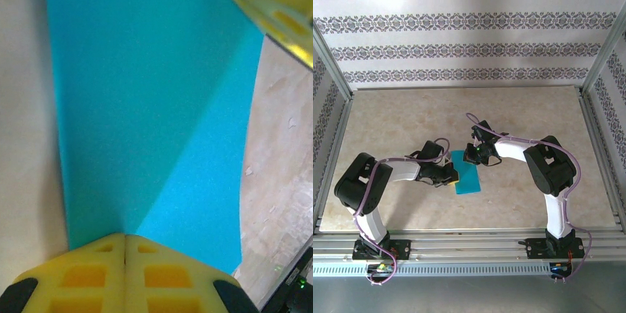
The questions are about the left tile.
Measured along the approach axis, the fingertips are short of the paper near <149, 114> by 1cm.
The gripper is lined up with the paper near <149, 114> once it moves 1cm right and 4cm up.
